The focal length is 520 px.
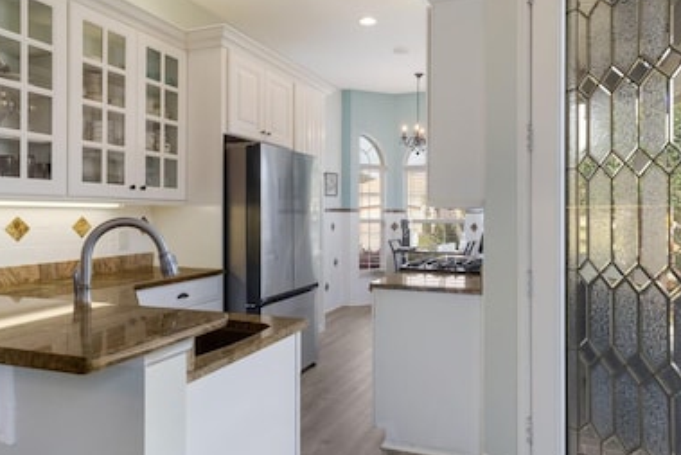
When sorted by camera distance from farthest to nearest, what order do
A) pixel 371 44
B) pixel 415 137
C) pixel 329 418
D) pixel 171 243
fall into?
1. pixel 415 137
2. pixel 371 44
3. pixel 171 243
4. pixel 329 418

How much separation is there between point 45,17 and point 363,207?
5.29 m

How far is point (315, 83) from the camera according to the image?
4806mm

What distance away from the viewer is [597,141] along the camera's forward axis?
182 cm

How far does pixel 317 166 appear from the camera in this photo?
4528 millimetres

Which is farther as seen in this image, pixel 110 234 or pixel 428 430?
pixel 110 234

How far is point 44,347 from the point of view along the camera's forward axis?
992 mm

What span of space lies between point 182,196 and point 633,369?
286 centimetres

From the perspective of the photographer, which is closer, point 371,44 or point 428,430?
point 428,430

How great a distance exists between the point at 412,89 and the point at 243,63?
3.74 meters

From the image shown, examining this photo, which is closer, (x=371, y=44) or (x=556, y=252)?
(x=556, y=252)

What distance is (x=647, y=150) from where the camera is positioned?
5.35 feet

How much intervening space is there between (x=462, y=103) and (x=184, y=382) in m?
1.91

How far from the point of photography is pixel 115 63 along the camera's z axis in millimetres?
3034

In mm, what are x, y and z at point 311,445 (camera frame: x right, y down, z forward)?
(-145, 1140, 2791)

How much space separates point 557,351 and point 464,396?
0.72 m

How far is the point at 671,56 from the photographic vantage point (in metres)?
1.54

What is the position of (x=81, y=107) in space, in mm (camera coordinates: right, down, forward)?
(-1356, -636, 2819)

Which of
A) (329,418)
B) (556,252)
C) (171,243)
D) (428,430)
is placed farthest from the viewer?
(171,243)

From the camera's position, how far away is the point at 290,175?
12.9 ft

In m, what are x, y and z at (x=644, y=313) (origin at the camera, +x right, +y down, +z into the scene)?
(0.98, 0.28, 1.65)

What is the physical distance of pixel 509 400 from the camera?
2.27 meters

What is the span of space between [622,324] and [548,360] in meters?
0.37
